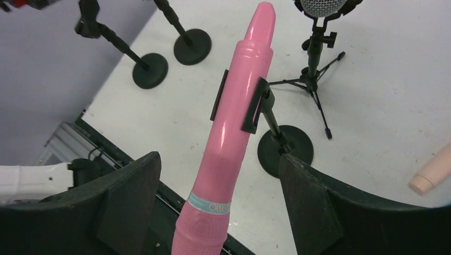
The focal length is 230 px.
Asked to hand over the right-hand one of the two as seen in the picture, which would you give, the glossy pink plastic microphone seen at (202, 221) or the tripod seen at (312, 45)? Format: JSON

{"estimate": "the tripod"}

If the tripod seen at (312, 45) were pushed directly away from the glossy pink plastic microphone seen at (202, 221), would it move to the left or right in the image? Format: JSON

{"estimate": "right"}

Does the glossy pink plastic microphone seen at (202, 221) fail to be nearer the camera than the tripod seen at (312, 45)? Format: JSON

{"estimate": "no"}

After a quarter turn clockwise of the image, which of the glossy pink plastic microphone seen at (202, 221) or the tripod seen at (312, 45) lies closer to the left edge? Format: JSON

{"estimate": "the glossy pink plastic microphone"}

